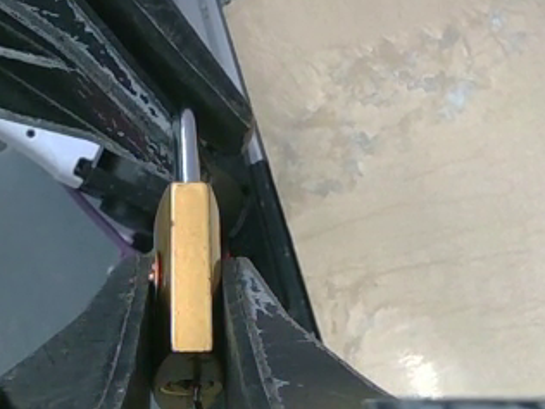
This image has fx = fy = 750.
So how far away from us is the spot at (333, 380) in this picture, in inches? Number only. 3.3
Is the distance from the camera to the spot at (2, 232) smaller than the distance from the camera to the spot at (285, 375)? no
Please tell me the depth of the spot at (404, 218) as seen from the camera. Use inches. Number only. 20.2
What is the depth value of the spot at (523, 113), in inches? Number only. 19.4
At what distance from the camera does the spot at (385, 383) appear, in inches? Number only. 18.8
